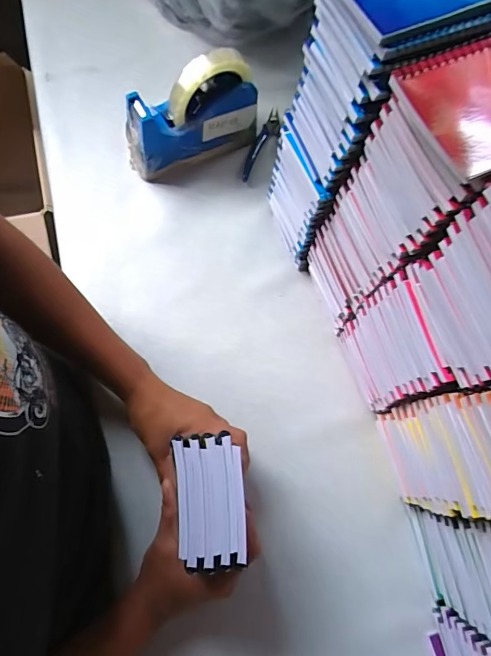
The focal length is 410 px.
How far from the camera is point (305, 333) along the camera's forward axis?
1.586ft

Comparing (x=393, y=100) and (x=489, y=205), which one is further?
(x=393, y=100)

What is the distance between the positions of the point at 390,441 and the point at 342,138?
298 millimetres

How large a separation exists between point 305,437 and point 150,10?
65.9cm

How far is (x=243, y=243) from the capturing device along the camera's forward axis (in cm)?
52.1

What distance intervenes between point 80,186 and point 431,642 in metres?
0.62

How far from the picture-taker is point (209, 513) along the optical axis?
11.44 inches

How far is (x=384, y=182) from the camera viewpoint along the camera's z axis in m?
0.33

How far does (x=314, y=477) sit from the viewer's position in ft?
1.42

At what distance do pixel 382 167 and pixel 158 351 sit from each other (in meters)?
0.28

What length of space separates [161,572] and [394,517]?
237mm

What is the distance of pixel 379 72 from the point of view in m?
0.29

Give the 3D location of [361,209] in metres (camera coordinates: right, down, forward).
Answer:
(0.094, -0.099, 0.367)

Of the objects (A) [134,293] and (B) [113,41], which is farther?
(B) [113,41]

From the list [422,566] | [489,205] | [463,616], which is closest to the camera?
[489,205]

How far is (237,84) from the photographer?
1.595 ft

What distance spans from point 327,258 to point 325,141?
0.12m

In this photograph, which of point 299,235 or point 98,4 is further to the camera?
point 98,4

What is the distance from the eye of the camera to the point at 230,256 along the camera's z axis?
1.681 feet

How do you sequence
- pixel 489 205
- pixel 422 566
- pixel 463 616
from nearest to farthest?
pixel 489 205 → pixel 463 616 → pixel 422 566

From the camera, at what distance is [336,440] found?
0.45m

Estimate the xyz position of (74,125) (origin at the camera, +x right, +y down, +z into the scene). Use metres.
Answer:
(-0.237, -0.277, 0.551)

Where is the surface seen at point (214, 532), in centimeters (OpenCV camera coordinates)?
(-2.3, 14.6, 28.6)
